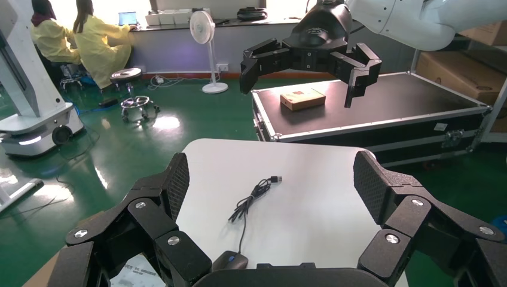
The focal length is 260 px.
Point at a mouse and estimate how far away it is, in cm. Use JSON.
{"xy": [231, 260], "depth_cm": 47.7}
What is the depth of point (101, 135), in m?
2.383
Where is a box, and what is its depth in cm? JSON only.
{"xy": [300, 98], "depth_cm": 154.9}
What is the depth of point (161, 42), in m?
3.487
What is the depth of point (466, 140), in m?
1.544
